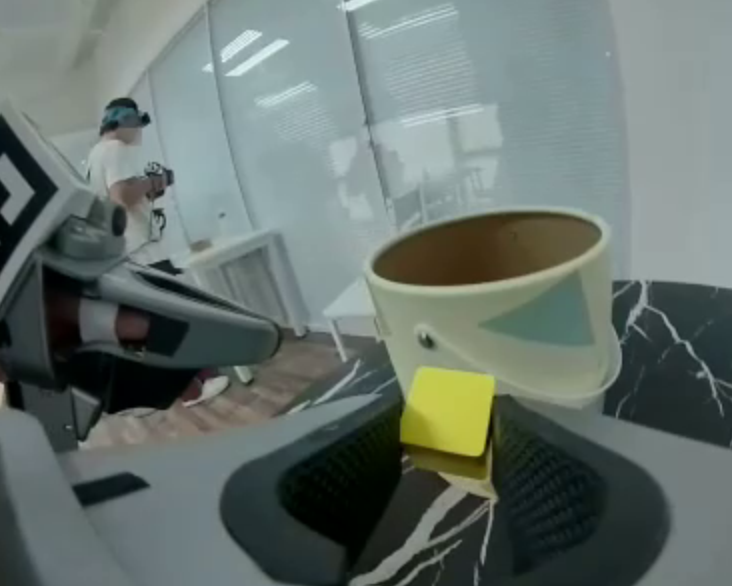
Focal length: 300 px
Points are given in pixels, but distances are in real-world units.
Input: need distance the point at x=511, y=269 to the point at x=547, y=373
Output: 159 mm.
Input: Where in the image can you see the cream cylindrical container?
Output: x=503, y=323
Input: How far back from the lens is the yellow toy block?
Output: 111 mm.
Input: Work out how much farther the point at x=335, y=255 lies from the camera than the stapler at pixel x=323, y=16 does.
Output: Can't see any stapler.
